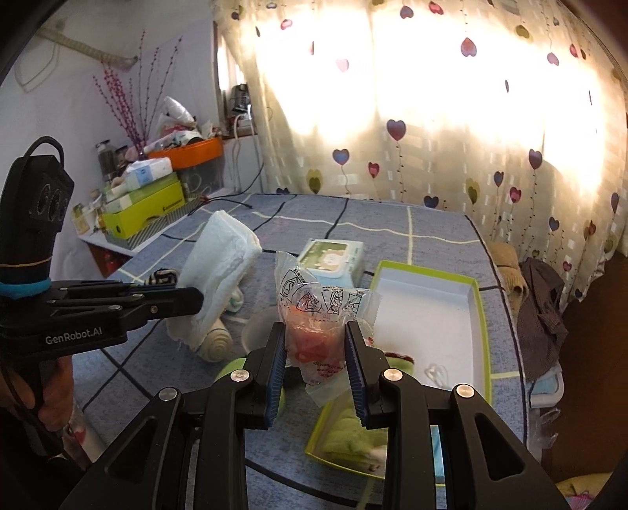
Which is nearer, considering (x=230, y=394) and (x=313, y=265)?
(x=230, y=394)

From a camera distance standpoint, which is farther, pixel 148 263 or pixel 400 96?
pixel 400 96

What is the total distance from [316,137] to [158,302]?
25.06 inches

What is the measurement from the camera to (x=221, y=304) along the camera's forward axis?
0.150 m

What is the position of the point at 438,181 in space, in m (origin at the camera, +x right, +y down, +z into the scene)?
(0.354, -0.241, 0.589)

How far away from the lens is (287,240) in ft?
1.568

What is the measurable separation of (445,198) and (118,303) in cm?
74.7

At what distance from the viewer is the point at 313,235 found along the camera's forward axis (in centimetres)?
49.3

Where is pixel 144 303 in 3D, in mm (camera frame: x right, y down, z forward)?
(-100, 22, 117)

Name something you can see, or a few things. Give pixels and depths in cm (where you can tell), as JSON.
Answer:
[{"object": "green-rimmed box", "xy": [477, 298], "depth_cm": 27.2}, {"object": "clear plastic packet", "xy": [318, 318]}]

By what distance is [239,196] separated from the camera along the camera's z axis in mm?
739

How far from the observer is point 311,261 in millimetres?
293

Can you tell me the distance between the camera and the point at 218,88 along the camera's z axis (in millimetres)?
677

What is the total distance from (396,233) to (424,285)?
6.93 inches

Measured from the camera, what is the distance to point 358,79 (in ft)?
1.698

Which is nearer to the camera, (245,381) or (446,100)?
(245,381)

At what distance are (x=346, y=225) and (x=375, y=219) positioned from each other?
75 mm

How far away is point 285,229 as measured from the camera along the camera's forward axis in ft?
1.706
